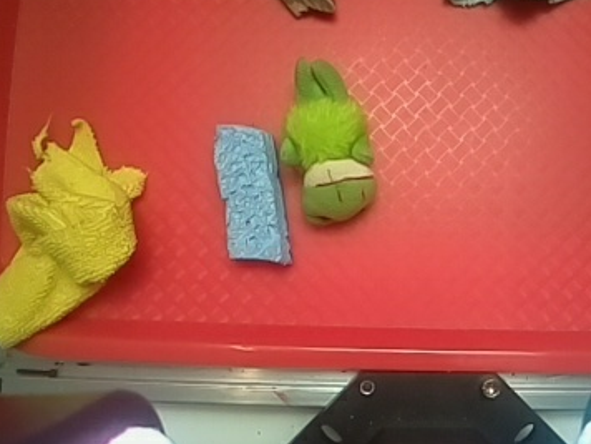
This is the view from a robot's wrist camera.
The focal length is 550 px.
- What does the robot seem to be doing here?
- It seems to be picking up or sorting small items on a tray.
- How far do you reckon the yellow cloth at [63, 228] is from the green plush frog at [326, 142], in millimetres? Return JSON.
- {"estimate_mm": 128}
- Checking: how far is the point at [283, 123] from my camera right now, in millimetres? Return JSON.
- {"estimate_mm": 292}
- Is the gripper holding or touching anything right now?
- Nothing that can be seen
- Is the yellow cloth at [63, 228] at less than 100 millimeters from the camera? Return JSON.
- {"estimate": false}
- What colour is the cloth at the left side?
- Yellow
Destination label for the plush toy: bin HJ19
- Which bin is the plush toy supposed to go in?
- HJ19
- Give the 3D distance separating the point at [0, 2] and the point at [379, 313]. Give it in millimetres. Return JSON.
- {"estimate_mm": 267}
